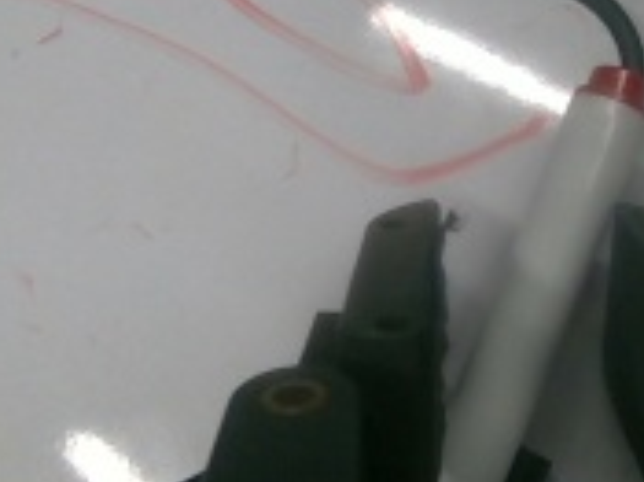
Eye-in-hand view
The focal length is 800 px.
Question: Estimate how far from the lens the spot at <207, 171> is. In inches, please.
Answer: ~5.2 inches

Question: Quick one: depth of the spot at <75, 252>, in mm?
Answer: ~138 millimeters

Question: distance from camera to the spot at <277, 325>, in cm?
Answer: ~12.1 centimeters

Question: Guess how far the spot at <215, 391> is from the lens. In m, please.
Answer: ~0.122 meters

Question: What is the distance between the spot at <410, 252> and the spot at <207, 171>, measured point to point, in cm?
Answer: ~5.5 centimeters

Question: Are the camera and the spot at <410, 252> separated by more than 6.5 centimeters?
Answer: Yes

